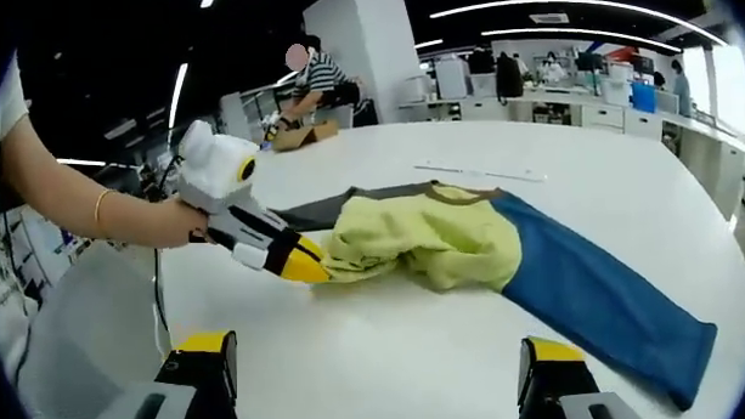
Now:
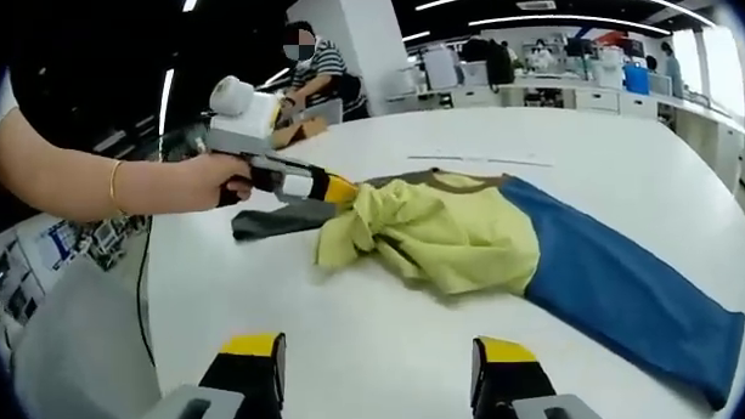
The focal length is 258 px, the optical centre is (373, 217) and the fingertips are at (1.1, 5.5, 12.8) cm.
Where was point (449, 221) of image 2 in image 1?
[443, 229]
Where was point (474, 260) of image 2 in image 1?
[462, 263]
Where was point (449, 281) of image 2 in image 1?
[439, 279]
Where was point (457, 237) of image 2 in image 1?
[449, 243]
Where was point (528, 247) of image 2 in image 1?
[511, 253]
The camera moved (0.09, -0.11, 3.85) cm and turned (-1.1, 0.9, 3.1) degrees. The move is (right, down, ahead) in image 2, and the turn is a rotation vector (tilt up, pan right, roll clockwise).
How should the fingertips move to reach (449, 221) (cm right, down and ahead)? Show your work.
Match in image 1: (443, 229)
Lens distortion: small
Corrected for the turn = (443, 229) rotated by (1.1, -0.9, -3.1) degrees = (439, 220)
Parallax in x = 439 − 449 = -10 px
Pixels from centre = 439 − 373 = 66 px
Depth = (focal length × move right − pixels from centre × move ahead) ÷ parallax = (258 × 0.09 − 66 × 3.85) ÷ (-10) = (23.22 − 254.1) ÷ (-10) = -230.88 ÷ (-10) = 23.1 cm
Right of the camera = (x − centre x) × depth ÷ focal length = (449 − 373) × 23.1 ÷ 258 = 6.8 cm
Down from the camera = (y − centre y) × depth ÷ focal length = (221 − 217) × 23.1 ÷ 258 = 0.4 cm
From the fingertips = (right, down, depth) − fingertips = (6.8, 0.4, 23.1) − (1.1, 5.5, 12.8) = (5.7, -5.1, 10.3) cm
Between the fingers? no
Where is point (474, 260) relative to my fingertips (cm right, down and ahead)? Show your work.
Match in image 1: (462, 263)
Lens distortion: too large to triangulate
Depth ≈ 18.8 cm
Right of the camera ≈ 7.8 cm
Down from the camera ≈ 3.4 cm
From the fingertips = (right, down, depth) − fingertips = (7.8, 3.4, 18.8) − (1.1, 5.5, 12.8) = (6.7, -2.1, 6.0) cm
Between the fingers? no
